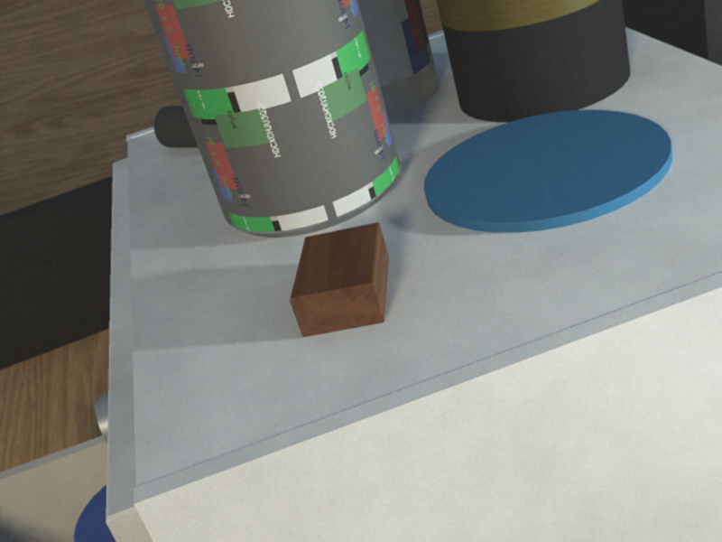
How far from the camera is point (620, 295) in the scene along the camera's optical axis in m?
0.258

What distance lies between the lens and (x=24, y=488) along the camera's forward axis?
56.9 cm

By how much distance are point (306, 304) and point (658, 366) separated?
0.337 ft

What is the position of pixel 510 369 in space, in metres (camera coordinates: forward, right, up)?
(0.243, 0.040, -0.026)

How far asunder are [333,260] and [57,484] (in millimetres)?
364

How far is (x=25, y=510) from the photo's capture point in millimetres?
576

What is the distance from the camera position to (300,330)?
0.280 meters

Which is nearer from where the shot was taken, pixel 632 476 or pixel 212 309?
pixel 632 476

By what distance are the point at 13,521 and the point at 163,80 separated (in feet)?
7.593

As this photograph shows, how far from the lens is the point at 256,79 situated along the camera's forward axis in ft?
1.018

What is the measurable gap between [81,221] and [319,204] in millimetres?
607

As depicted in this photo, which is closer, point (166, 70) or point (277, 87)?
point (277, 87)

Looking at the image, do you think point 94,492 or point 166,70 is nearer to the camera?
point 94,492

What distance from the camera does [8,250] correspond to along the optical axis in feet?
2.874

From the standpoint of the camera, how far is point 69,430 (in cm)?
79.7

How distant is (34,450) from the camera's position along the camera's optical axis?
0.784m

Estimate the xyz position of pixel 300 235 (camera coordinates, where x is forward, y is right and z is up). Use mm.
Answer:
(345, -23, 13)

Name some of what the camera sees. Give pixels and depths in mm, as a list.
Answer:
- block [341, 280]: 277 mm
